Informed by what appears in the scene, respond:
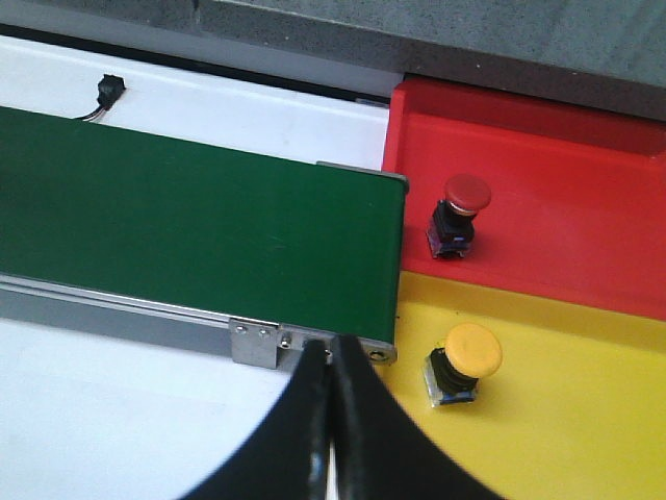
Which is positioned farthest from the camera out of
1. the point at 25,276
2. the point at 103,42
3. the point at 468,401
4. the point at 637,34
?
the point at 103,42

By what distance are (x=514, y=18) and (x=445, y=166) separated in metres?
0.17

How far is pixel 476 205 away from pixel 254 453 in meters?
0.36

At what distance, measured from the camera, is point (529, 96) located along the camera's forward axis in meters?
0.54

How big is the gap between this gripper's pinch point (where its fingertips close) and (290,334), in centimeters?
22.7

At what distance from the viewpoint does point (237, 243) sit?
1.221 feet

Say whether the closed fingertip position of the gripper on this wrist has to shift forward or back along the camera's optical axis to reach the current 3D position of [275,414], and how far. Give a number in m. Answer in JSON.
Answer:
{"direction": "back", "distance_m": 0.035}

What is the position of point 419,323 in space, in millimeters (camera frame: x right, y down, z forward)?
(75, 71, 425)

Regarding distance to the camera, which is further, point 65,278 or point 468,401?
point 468,401

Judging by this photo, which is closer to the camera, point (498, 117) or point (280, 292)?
point (280, 292)

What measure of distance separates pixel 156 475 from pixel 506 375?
26.5 cm

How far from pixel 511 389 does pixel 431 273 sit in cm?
10.7

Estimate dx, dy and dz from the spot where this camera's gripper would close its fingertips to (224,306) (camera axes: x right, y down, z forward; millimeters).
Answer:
(-73, 14, 226)

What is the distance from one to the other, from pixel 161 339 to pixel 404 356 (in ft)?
0.62

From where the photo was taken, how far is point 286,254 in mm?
371

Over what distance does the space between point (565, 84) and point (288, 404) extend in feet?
1.72

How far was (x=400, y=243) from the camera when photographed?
392 millimetres

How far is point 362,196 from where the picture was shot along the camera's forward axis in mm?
409

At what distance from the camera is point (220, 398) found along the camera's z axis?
0.38 metres

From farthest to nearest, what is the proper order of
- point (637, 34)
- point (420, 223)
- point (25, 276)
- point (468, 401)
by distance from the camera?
point (637, 34) → point (420, 223) → point (468, 401) → point (25, 276)

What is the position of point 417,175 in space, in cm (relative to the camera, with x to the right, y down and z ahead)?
(9.0, -6.4, 52.2)

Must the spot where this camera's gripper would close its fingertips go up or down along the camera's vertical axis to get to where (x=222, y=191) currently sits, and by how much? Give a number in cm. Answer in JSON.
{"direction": "up", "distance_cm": 6.8}

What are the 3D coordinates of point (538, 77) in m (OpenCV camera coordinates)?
(0.206, -0.158, 0.511)

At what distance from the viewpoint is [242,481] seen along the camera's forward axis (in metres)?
0.06

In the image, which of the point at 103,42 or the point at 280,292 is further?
the point at 103,42

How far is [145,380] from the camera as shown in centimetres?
37.7

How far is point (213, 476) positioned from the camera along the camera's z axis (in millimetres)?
65
